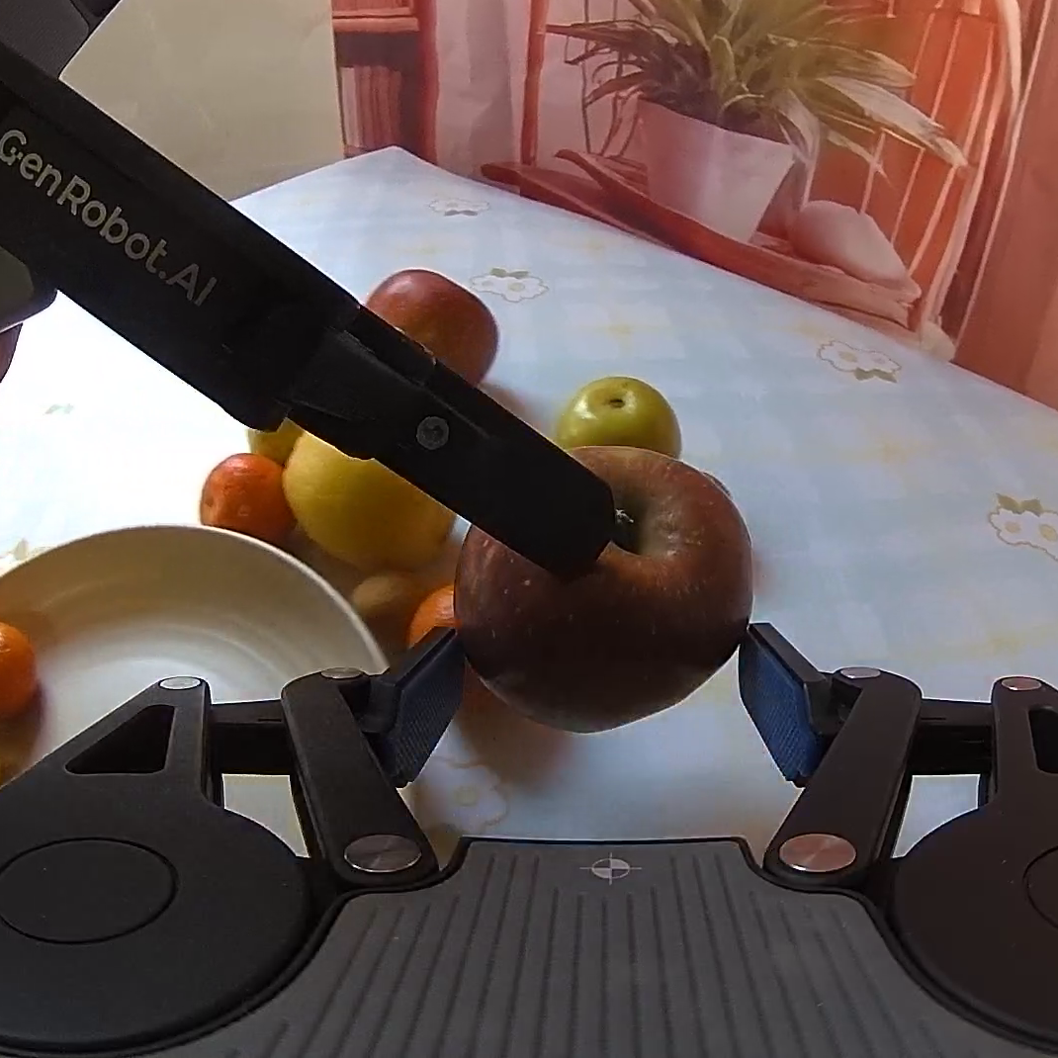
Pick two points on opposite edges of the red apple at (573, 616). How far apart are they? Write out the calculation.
Real size ≈ 5.7 cm
Edges: (486, 684), (728, 497)
Size in the image = √((728 - 486)² + (684 - 497)²) = 306 px
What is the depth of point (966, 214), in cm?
41.9
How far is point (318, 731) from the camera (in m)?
0.080
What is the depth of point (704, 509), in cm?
13.6
